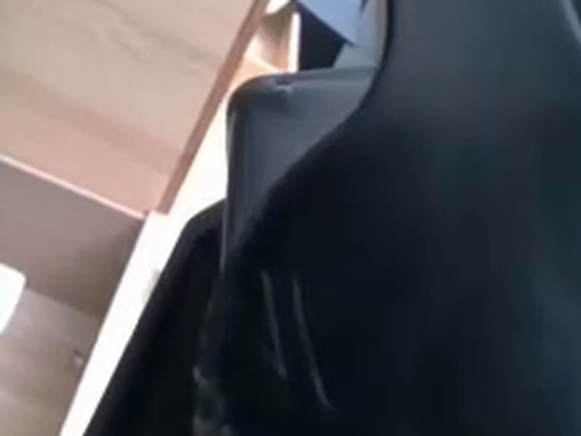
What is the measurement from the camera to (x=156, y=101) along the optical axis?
88.7cm

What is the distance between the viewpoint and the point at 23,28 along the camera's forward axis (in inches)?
33.64

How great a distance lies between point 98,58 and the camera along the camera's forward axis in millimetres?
868

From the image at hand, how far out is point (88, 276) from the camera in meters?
0.946

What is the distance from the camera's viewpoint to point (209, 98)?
88.4 centimetres

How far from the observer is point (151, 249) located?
2.725 ft

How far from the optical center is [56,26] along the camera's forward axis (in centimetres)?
85.4
